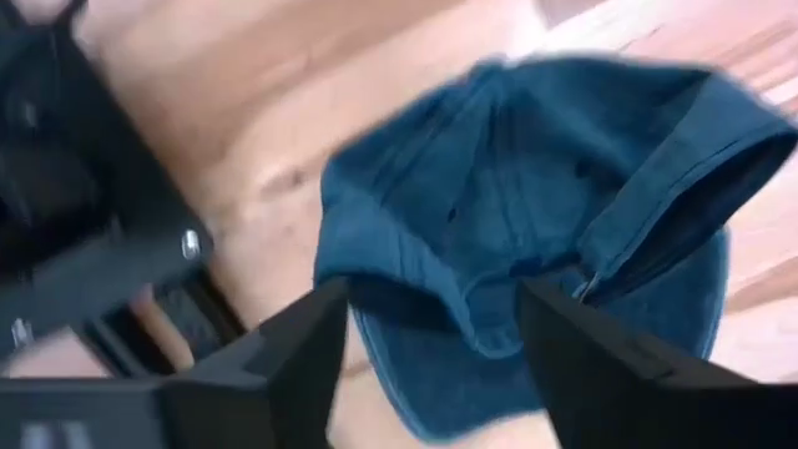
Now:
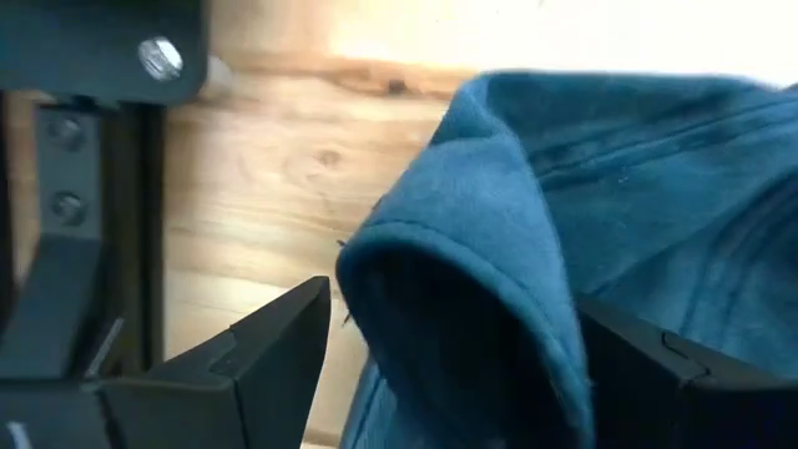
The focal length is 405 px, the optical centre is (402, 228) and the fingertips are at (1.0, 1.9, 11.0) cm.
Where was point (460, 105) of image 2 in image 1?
[325, 185]
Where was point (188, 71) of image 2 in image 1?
[204, 240]
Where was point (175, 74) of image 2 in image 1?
[198, 248]
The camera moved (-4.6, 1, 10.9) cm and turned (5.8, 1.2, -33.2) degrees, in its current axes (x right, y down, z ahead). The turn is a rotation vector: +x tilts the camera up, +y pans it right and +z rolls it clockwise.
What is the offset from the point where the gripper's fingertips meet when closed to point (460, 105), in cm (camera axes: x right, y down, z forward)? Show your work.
In image 1: (325, 185)
Lens distortion: small
With the camera's turn undone = (325, 185) rotated by (-5.8, -1.2, 33.2) degrees = (342, 187)
Parallax in x = 342 - 460 = -118 px
Pixels from centre = 342 - 402 = -60 px
Depth = (focal length · move right - pixels from centre · move ahead) / parallax = (405 · (-4.6) - (-60) · 10.9) / (-118) = (-1863 - (-654)) / (-118) = -1209 / (-118) = 10.2 cm
Right of the camera = (x - centre x) · depth / focal length = (460 - 402) · 10.2 / 405 = 1.5 cm
Down from the camera = (y - centre y) · depth / focal length = (105 - 228) · 10.2 / 405 = -3.1 cm
From the fingertips = (right, down, depth) - fingertips = (1.5, -3.1, 10.2) - (1.0, 1.9, 11.0) = (0.5, -5.0, -0.8) cm
If I closed now, would that point be between the fingertips? no
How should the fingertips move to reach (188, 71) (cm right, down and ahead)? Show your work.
In image 1: (204, 240)
Lens distortion: small
With the camera's turn undone = (204, 240) rotated by (-5.8, -1.2, 33.2) degrees = (209, 166)
Parallax in y = 166 - 71 = 95 px
Pixels from centre = 166 - 228 = -62 px
Depth = (focal length · move down - pixels from centre · move ahead) / parallax = (405 · 1 - (-62) · 10.9) / 95 = (405 - (-675.8)) / 95 = 1080.8 / 95 = 11.4 cm
Right of the camera = (x - centre x) · depth / focal length = (188 - 402) · 11.4 / 405 = -6.0 cm
Down from the camera = (y - centre y) · depth / focal length = (71 - 228) · 11.4 / 405 = -4.4 cm
From the fingertips = (right, down, depth) - fingertips = (-6.0, -4.4, 11.4) - (1.0, 1.9, 11.0) = (-7.0, -6.3, 0.4) cm
If I closed now, would that point be between the fingertips? no
